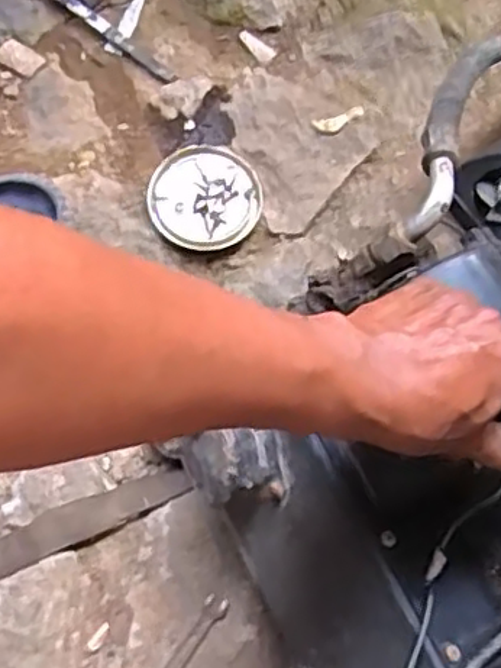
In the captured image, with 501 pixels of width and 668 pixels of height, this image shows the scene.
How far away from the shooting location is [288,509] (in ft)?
1.911

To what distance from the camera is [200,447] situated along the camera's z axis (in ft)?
1.901

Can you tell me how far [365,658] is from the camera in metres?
0.561

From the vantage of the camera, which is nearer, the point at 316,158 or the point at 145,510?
the point at 145,510

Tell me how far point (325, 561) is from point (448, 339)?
8.28 inches

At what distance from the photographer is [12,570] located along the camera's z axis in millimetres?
692

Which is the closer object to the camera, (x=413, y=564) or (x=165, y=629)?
(x=413, y=564)

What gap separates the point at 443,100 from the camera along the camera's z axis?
0.590 meters

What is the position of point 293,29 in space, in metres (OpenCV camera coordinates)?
(0.045, -0.314, 0.849)

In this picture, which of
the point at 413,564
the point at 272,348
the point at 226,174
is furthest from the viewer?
the point at 226,174

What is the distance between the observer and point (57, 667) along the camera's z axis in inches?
26.64

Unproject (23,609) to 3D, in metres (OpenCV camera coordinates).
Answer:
(-0.177, 0.211, 0.679)

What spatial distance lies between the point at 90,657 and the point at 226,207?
390mm

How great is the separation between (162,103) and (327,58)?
17.6 centimetres

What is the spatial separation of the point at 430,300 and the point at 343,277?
119 millimetres

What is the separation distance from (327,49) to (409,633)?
565mm

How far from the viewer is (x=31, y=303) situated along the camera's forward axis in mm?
255

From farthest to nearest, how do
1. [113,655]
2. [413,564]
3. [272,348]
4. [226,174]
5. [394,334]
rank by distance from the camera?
[226,174]
[113,655]
[413,564]
[394,334]
[272,348]

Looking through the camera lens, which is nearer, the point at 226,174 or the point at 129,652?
the point at 129,652

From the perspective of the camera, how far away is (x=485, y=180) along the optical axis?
76.4 cm

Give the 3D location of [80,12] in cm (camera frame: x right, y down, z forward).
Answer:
(-17.9, -33.8, 85.3)

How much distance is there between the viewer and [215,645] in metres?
0.679

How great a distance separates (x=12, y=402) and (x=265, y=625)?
47.4 centimetres
